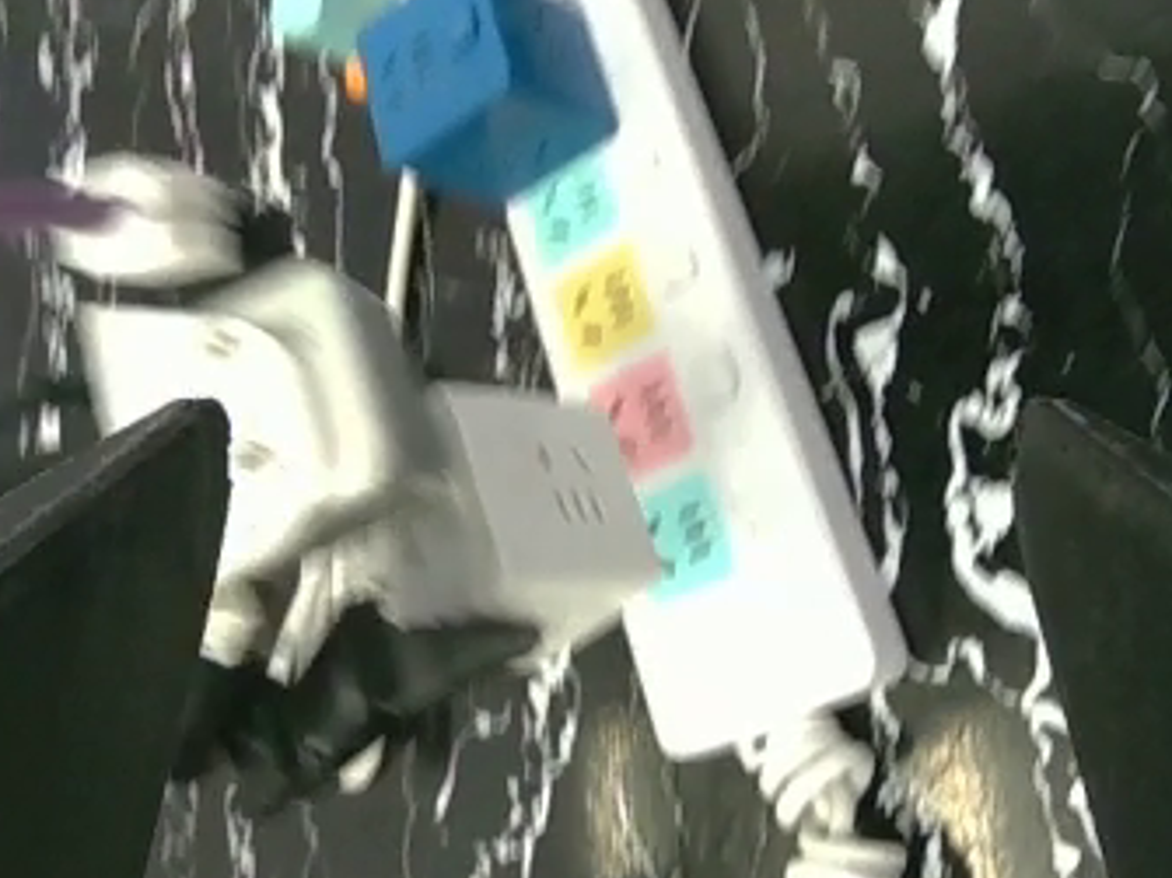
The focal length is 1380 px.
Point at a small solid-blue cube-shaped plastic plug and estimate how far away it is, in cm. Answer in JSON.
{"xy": [484, 71], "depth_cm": 43.9}
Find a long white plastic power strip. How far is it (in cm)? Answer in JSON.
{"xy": [764, 627], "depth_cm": 41.2}
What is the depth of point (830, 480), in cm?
42.6
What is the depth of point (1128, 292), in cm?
40.1
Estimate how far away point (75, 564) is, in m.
0.109
